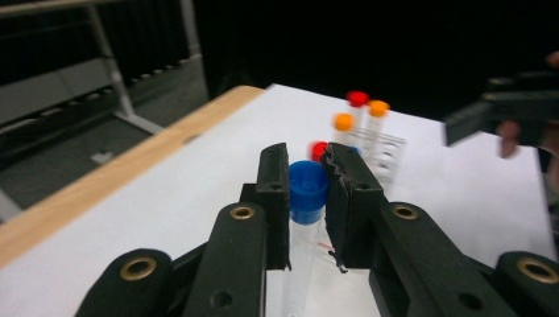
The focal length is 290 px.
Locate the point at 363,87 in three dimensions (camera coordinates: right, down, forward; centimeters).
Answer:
(31.2, -26.4, 106.5)

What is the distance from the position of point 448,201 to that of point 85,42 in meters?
2.121

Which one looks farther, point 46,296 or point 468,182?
point 468,182

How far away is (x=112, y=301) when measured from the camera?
5.0cm

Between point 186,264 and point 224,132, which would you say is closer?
point 186,264

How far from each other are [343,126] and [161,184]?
10.36 inches

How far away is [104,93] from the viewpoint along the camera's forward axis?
2.033 meters

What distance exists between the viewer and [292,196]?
3.72 inches

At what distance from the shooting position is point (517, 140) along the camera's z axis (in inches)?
8.76

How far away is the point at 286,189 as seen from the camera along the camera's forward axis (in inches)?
3.05

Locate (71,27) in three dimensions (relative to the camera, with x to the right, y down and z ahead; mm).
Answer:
(-1218, -772, 1665)

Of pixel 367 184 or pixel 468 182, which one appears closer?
pixel 367 184

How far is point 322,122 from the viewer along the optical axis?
532 mm

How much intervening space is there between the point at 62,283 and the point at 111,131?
160.6cm

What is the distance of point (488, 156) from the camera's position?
1.455 ft

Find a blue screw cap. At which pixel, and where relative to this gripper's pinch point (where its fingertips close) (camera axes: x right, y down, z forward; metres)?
(306,189), offset (0.000, 0.003, -0.017)

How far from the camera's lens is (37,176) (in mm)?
1361

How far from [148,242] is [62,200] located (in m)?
0.183
